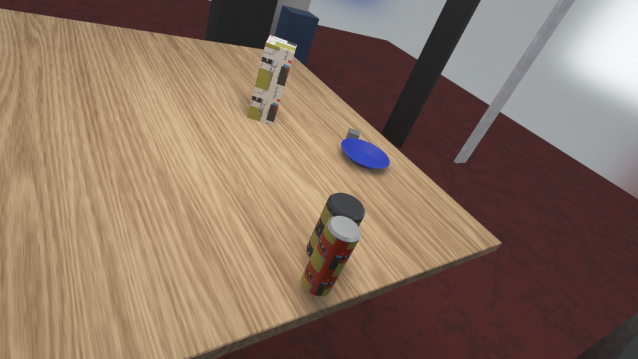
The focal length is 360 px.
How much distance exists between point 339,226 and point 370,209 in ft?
1.04

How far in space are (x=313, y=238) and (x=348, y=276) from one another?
3.67 inches

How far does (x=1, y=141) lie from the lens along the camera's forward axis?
617 millimetres

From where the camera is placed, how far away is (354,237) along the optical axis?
51.4 centimetres

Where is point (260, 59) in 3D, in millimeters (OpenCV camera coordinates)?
(-225, -459, 1386)

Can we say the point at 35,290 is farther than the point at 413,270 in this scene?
No

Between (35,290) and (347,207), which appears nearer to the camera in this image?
(35,290)

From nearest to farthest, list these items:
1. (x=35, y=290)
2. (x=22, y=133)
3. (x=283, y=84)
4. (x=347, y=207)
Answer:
(x=35, y=290), (x=347, y=207), (x=22, y=133), (x=283, y=84)

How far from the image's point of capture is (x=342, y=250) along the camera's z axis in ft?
1.69

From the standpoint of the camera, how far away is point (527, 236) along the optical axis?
2474mm

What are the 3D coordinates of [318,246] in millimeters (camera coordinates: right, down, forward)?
(-1, 100, 539)

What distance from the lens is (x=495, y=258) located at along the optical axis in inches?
83.76

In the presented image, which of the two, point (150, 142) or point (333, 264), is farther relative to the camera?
point (150, 142)

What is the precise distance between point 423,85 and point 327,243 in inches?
96.03

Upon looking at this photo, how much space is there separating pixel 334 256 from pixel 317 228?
0.326 ft

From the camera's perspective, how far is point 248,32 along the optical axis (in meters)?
2.19

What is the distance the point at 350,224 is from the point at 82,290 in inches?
14.32

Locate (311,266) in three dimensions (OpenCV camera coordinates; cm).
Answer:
(-1.1, 13.3, 55.6)

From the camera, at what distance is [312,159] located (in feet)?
3.00

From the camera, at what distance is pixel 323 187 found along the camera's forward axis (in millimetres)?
833

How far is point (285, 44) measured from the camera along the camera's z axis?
908 millimetres

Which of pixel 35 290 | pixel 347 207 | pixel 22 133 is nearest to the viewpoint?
pixel 35 290

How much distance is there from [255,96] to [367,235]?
0.47 m
